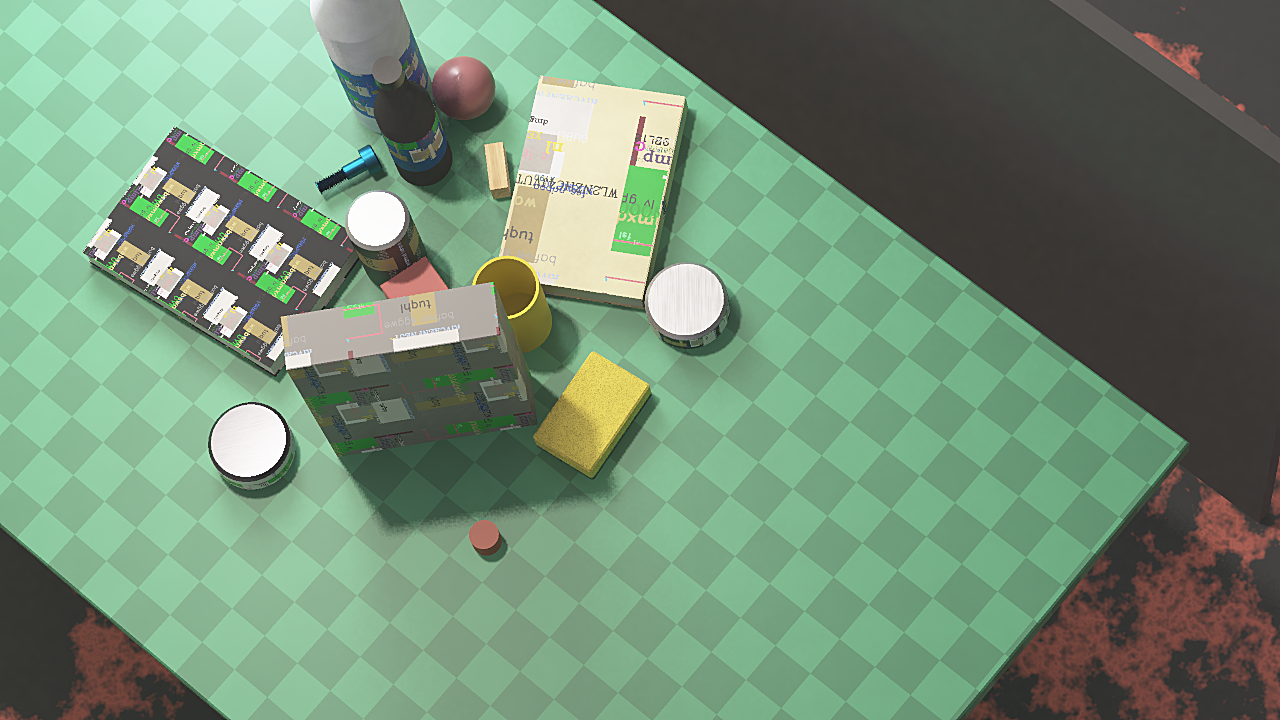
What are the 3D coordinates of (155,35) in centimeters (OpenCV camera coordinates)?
(-51.7, -34.7, 391.6)

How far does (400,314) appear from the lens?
3488mm

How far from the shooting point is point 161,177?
3.83 metres

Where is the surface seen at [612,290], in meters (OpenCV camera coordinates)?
(-0.028, -0.071, 3.732)

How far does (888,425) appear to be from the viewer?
12.087ft

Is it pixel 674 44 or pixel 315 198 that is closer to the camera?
pixel 315 198

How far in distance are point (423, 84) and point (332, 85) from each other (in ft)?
0.40

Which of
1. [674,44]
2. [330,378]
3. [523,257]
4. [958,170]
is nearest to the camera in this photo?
[330,378]

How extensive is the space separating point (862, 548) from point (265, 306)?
0.66 m

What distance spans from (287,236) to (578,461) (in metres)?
0.40

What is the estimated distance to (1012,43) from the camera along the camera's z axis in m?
3.57

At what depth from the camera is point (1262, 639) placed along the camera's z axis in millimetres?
4241

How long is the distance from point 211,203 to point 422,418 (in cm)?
35.2

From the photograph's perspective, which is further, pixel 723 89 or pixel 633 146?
pixel 723 89

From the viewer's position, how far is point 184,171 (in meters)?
3.83

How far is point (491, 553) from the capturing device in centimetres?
367.9

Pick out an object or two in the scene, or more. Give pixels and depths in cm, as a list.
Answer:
- box (410, 369): 352.5 cm
- can (383, 234): 367.8 cm

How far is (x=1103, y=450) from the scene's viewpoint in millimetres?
3652
